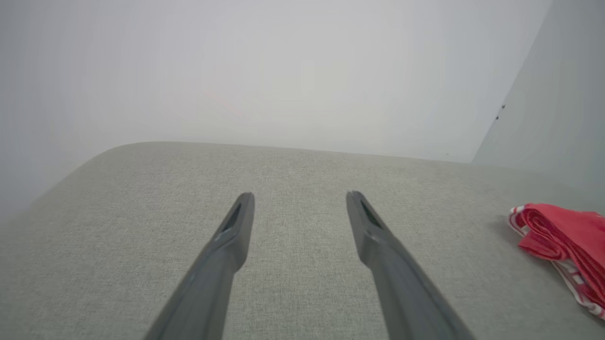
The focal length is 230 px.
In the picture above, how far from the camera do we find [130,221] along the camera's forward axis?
273mm

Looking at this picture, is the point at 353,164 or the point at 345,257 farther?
the point at 353,164

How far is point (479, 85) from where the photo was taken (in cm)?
67.1

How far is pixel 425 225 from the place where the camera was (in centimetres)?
30.4

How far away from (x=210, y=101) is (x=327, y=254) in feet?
1.71

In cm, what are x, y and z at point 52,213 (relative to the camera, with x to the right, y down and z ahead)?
(-31.7, 6.5, 28.1)

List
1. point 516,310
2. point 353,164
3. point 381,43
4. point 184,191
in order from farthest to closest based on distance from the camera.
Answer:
1. point 381,43
2. point 353,164
3. point 184,191
4. point 516,310

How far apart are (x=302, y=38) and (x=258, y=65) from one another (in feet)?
0.42

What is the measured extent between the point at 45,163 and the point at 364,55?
0.95m

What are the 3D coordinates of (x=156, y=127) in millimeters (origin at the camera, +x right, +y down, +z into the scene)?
(-396, -95, 629)

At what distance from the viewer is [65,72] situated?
54.1 cm

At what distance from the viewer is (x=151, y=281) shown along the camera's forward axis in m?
0.21

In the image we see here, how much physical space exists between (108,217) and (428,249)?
38.8cm

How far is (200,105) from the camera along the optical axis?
2.020 feet

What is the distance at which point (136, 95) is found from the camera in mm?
587

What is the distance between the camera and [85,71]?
54.5 cm

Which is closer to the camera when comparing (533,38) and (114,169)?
(114,169)

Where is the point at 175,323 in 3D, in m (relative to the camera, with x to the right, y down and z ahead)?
(-0.028, 0.036, 0.050)

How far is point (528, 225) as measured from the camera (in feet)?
0.94

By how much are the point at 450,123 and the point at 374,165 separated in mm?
446

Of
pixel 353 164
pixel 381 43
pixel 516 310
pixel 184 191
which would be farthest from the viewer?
pixel 381 43

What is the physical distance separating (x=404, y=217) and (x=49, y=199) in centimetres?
49.1

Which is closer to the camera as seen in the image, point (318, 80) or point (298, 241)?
point (298, 241)
